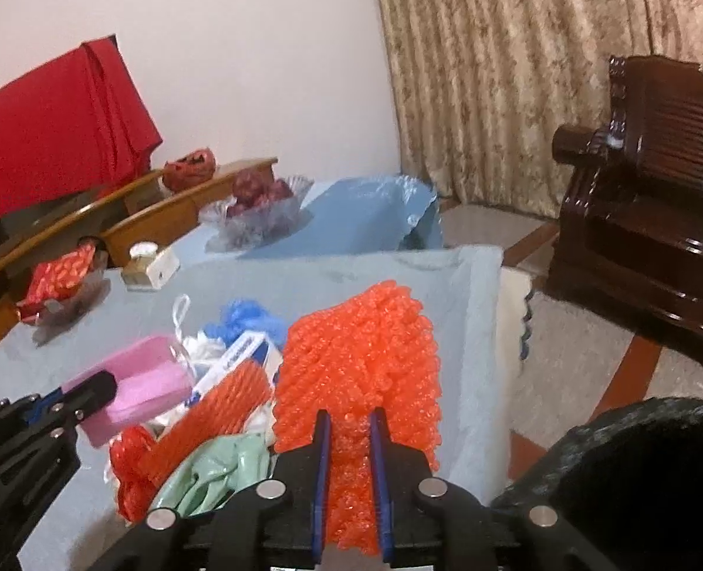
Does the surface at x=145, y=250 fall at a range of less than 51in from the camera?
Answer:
yes
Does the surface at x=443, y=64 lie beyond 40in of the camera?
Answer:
yes
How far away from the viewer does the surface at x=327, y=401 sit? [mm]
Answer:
around 125mm
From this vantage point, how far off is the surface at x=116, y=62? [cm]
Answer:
around 102.4cm
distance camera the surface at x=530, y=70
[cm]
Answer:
around 157.0cm
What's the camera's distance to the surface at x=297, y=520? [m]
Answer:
around 0.066m
